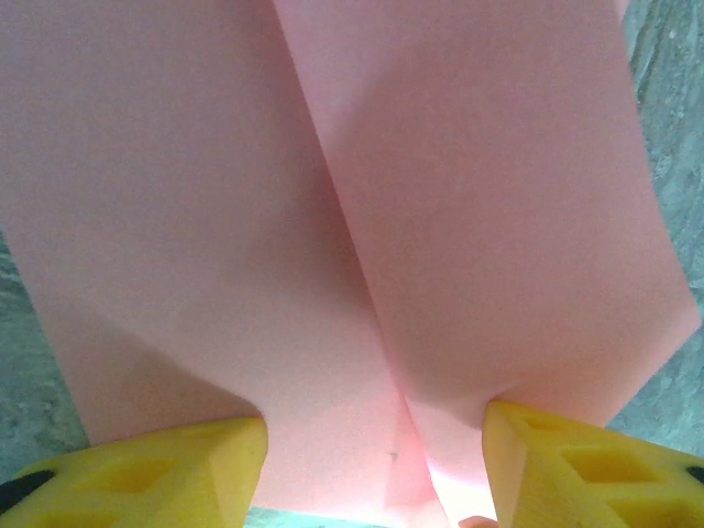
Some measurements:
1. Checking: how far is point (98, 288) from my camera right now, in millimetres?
Roughly 61 millimetres.
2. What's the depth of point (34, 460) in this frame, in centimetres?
7.0 centimetres, roughly.
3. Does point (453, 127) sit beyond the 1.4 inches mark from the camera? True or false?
True.
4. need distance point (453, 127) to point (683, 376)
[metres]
About 0.208 metres, straight-line.
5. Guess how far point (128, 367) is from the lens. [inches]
It's about 2.7 inches away.
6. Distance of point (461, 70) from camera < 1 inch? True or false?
False.
